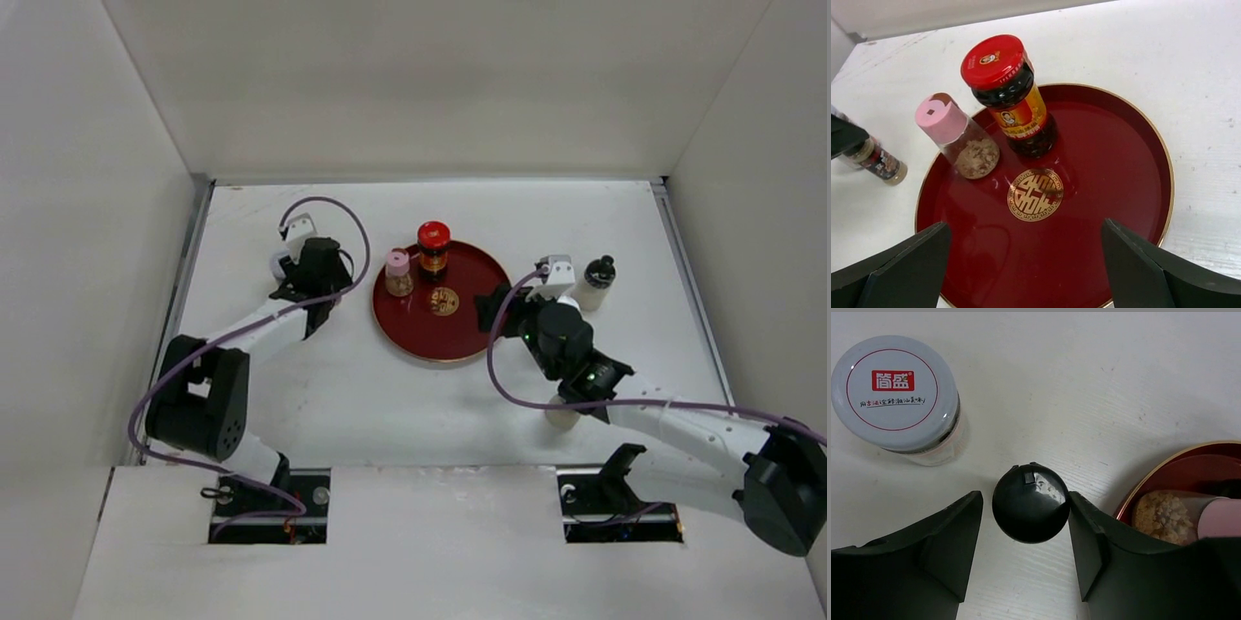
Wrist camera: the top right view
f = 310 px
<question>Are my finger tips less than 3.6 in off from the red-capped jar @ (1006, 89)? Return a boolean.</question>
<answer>false</answer>
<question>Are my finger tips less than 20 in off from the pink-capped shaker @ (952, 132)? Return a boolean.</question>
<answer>true</answer>
